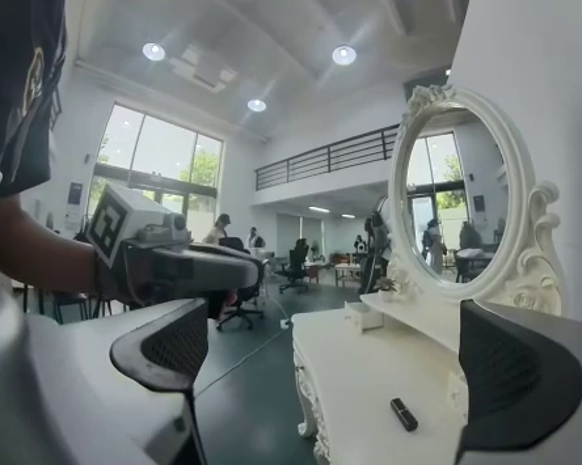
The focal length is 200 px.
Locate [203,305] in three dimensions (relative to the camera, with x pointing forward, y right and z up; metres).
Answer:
(0.119, -0.054, -0.045)

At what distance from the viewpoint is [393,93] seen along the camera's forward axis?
3.373m

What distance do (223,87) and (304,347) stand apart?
17.193 feet

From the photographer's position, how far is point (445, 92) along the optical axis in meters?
0.383

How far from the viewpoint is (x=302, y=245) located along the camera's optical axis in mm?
3799

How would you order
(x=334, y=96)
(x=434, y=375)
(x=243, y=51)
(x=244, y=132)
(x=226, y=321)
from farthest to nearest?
(x=244, y=132) > (x=334, y=96) > (x=243, y=51) > (x=226, y=321) > (x=434, y=375)

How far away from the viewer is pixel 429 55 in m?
2.557

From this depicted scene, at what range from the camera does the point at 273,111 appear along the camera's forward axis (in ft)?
15.566

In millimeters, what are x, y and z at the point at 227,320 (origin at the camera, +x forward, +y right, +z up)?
(2416, -800, -1082)

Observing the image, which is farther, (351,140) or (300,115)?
(300,115)

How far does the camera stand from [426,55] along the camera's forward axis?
258.0 centimetres

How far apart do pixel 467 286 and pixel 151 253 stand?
0.636 meters

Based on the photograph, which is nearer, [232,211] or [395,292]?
[395,292]

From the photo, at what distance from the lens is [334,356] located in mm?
530

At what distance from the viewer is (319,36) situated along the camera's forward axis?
2.729 m

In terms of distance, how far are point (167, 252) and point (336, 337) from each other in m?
0.646

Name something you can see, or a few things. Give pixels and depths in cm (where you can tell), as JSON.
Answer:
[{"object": "oval mirror", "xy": [455, 198]}, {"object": "small white box", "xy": [367, 316], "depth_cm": 66.6}, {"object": "small black makeup stick", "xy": [403, 415]}]

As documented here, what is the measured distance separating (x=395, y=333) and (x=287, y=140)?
5.392 meters
